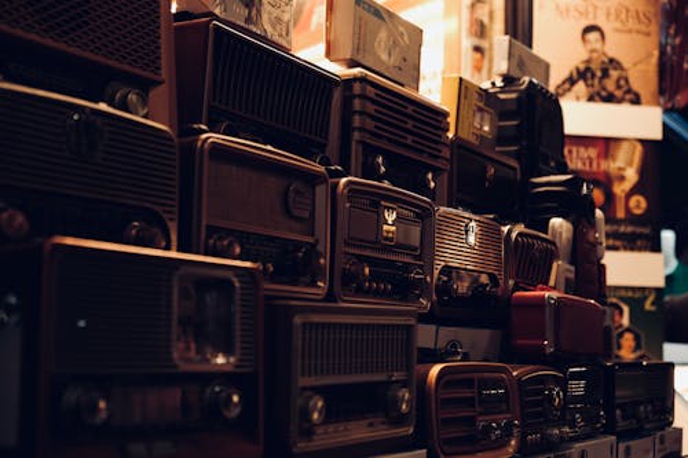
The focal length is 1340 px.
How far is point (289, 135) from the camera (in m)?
2.394
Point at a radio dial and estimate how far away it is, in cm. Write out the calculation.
Location: (86, 406)
Opposite edges: (62, 396), (109, 416)
Size in the image = sqrt((109 - 62)^2 + (416 - 396)^2) = 51 px
Real size ≈ 6.7 cm
Distance = focal length * real size / size in the image = 1340 * 6.7 / 51 = 176.0 cm
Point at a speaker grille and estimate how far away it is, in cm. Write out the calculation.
Location: (355, 350)
Opposite edges: (302, 351), (413, 348)
Size in the image = sqrt((413 - 302)^2 + (351 - 348)^2) = 111 px
Real size ≈ 18.7 cm
Distance = focal length * real size / size in the image = 1340 * 18.7 / 111 = 225.7 cm
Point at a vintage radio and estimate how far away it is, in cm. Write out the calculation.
Location: (258, 211)
Opposite edges: (182, 145), (326, 271)
Size in the image = sqrt((326 - 182)^2 + (271 - 145)^2) = 191 px
Real size ≈ 31.6 cm
Distance = focal length * real size / size in the image = 1340 * 31.6 / 191 = 221.7 cm
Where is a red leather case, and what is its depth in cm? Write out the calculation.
Location: (555, 325)
Opposite edges: (511, 318), (603, 334)
Size in the image = sqrt((603 - 511)^2 + (334 - 318)^2) = 93 px
Real size ≈ 20.8 cm
Distance = focal length * real size / size in the image = 1340 * 20.8 / 93 = 299.7 cm
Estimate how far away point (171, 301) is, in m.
1.903
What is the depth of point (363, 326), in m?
2.264
